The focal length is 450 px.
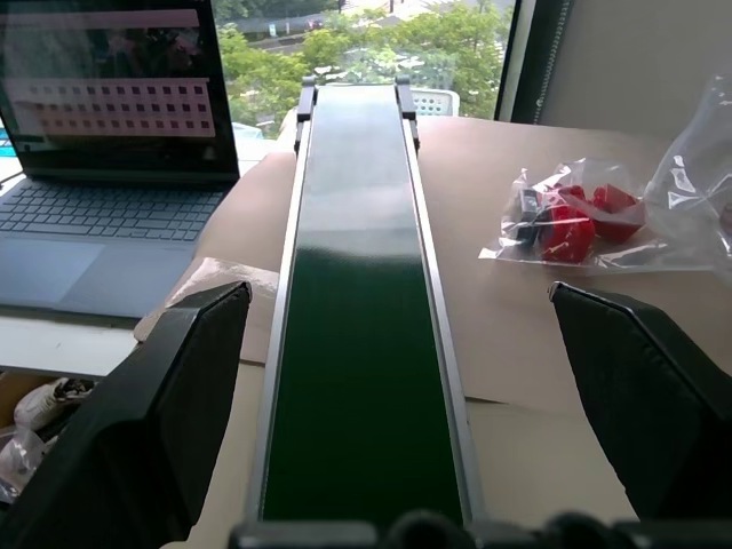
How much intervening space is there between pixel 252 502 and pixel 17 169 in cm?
64.6

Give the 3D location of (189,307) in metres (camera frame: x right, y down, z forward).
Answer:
(-0.032, 0.005, 0.081)

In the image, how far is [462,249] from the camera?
37.3 cm

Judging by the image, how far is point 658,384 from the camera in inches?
2.70

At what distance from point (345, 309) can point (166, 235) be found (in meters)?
0.336

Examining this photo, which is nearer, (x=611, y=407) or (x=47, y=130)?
(x=611, y=407)

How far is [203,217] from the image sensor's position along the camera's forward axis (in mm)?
510

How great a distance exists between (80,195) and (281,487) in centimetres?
53.0

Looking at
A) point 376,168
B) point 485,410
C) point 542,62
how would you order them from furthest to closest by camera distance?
point 542,62
point 376,168
point 485,410

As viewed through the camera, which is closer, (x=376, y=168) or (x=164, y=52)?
(x=376, y=168)

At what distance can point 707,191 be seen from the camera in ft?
1.147

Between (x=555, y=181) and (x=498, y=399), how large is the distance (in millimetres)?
202

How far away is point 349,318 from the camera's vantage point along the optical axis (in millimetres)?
230

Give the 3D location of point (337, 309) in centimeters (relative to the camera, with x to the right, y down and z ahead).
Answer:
(-1.4, 1.7, 23.5)

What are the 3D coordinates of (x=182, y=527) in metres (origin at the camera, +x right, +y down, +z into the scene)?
(-0.029, 0.039, 0.070)

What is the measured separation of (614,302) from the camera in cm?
8.2

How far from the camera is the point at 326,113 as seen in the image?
402mm

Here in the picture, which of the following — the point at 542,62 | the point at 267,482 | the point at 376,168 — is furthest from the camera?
the point at 542,62

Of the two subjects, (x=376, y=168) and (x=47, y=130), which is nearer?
(x=376, y=168)

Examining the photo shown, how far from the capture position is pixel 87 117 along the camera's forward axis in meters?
0.532

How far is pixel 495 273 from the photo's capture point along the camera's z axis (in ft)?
1.161

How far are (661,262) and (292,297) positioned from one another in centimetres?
26.7

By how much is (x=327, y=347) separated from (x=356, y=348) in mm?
14
